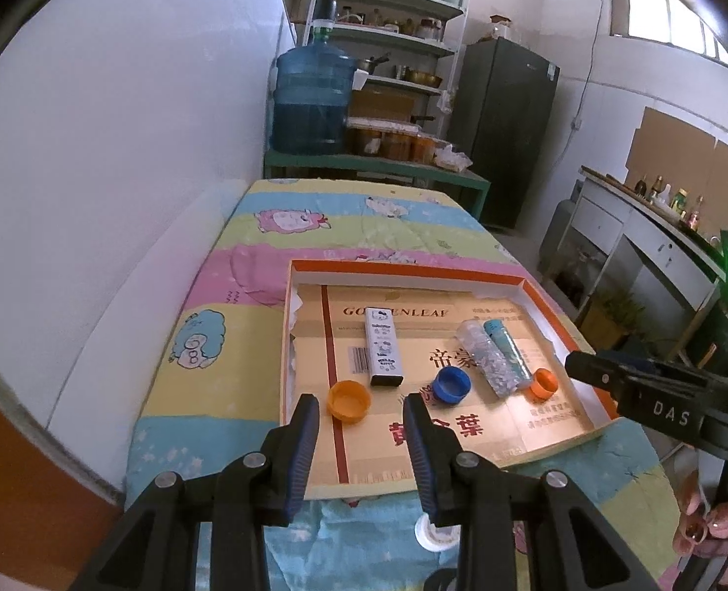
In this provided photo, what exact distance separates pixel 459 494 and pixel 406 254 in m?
0.375

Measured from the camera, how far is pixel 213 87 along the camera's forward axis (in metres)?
0.300

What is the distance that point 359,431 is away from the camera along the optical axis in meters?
0.196

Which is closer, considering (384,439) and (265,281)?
(384,439)

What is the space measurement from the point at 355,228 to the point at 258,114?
48.8cm

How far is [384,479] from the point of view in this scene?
0.168 m

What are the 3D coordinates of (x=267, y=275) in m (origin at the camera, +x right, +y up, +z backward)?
(-0.109, 0.024, -0.333)

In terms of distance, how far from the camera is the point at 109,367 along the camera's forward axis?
145 millimetres

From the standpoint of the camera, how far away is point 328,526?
137 mm

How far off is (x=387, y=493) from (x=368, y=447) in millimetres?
38

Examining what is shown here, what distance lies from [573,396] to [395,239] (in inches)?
12.90

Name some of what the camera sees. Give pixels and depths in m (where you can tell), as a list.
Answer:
- white box (384, 347): 0.243 m
- glittery tube (488, 362): 0.246 m
- teal tube (507, 347): 0.269 m
- water jug (313, 103)
- orange-rimmed cardboard tray (313, 267): 0.312 m
- dark fridge (505, 128): 1.681 m

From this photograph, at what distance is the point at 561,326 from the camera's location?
0.292m

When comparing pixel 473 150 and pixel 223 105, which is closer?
pixel 223 105

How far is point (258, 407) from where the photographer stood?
19.8 cm

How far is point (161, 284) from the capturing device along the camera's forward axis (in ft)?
0.775

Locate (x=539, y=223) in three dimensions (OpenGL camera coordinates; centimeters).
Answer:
(134.2, 57.9, -200.2)

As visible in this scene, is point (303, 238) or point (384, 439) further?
point (303, 238)
